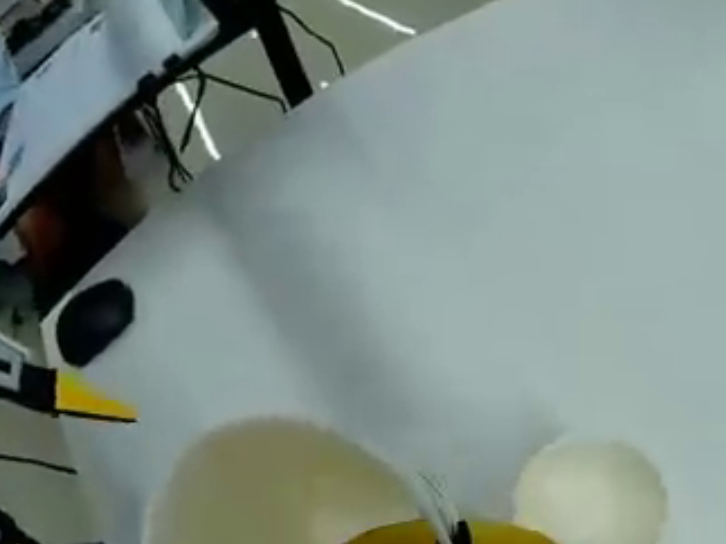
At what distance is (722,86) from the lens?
37.1 cm

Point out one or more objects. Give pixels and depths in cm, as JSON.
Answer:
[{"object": "held cup", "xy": [268, 527], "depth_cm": 12.4}]

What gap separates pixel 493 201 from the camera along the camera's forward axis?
0.360 meters

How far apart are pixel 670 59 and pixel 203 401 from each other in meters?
0.572

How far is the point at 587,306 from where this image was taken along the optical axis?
295 mm

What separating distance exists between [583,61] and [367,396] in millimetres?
403

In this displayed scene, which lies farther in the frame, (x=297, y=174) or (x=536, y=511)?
(x=297, y=174)

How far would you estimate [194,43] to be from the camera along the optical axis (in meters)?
0.320

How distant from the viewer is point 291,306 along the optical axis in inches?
14.06

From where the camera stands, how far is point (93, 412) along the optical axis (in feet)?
0.633

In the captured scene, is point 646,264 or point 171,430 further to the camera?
point 171,430

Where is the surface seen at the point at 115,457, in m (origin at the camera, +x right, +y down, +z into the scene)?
(-0.211, 0.147, 0.332)

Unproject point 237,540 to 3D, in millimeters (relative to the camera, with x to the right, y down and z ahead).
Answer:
(-40, 77, 119)

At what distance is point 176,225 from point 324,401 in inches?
9.66

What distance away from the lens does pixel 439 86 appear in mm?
451

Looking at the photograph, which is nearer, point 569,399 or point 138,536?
point 569,399

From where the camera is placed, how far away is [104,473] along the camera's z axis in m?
0.328

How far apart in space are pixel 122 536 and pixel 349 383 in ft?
0.749
